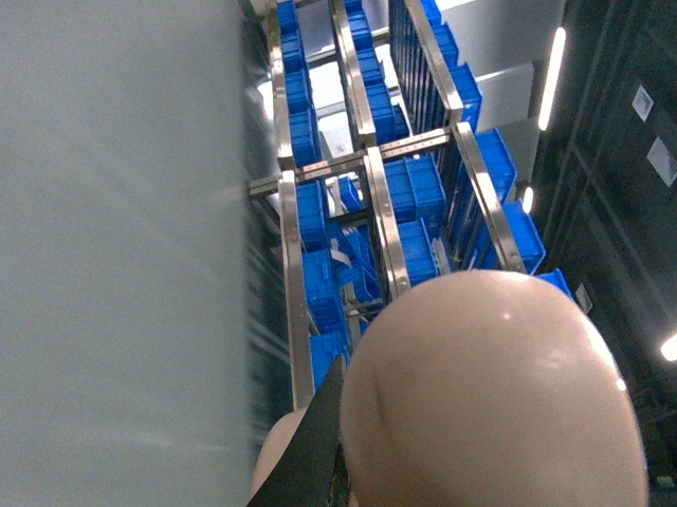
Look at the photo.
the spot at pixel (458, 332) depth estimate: 7.4 cm
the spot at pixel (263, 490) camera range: 6.5 cm
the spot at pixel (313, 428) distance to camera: 8.1 cm
